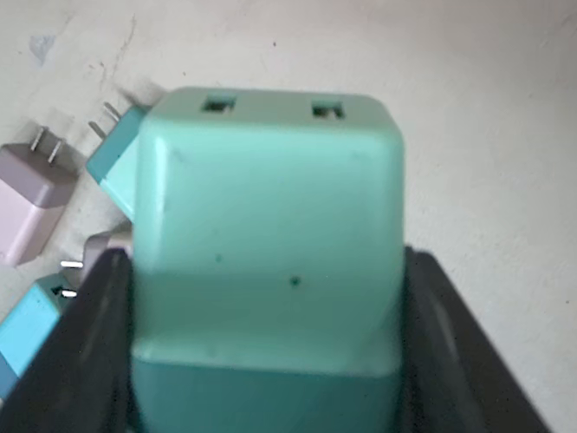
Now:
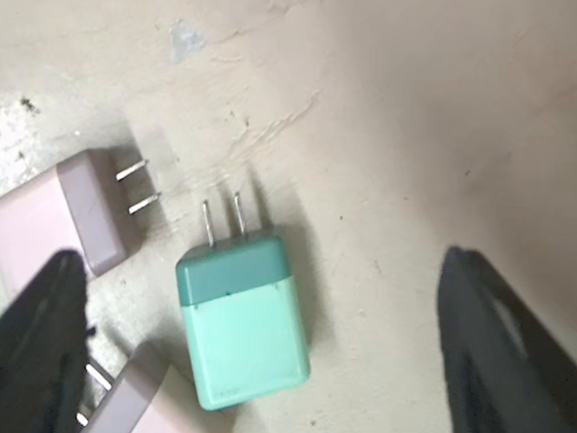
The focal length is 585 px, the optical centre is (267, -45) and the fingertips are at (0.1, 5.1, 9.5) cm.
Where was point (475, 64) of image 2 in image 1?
out of view
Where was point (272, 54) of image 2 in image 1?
[95, 14]
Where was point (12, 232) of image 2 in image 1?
out of view
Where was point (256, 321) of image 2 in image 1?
[142, 159]
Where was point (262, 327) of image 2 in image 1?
[147, 159]
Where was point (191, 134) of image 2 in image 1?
[73, 97]
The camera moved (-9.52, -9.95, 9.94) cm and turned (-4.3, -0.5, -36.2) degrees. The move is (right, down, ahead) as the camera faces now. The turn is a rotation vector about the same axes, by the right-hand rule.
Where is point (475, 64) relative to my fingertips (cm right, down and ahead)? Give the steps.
In image 1: out of view, so can't triangulate
Depth ≈ 25.3 cm
Right of the camera ≈ 9.0 cm
Down from the camera ≈ 4.4 cm
From the fingertips = (right, down, depth) - fingertips = (9.0, 4.4, 25.3) - (0.1, 5.1, 9.5) = (8.9, -0.7, 15.8) cm
Is that point where the fingertips would close? no
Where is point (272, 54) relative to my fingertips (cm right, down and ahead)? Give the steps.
In image 1: (95, 14)
Lens distortion: small
Without the rotation = (95, 14) rotated by (4.3, 0.5, 36.2) degrees = (112, -139)
Shift in y = -139 - 54 = -193 px
Pixels from centre = -139 - (-45) = -94 px
Depth = (focal length × move down - pixels from centre × move ahead) / shift = (585 × (-9.95) - (-94) × 9.94) / (-193) = (-5820.75 - (-934.36)) / (-193) = -4886.39 / (-193) = 25.3 cm
Right of the camera ≈ 0.2 cm
Down from the camera ≈ 4.0 cm
From the fingertips = (right, down, depth) - fingertips = (0.2, 4.0, 25.3) - (0.1, 5.1, 9.5) = (0.1, -1.1, 15.8) cm
Is that point where the fingertips would close? no
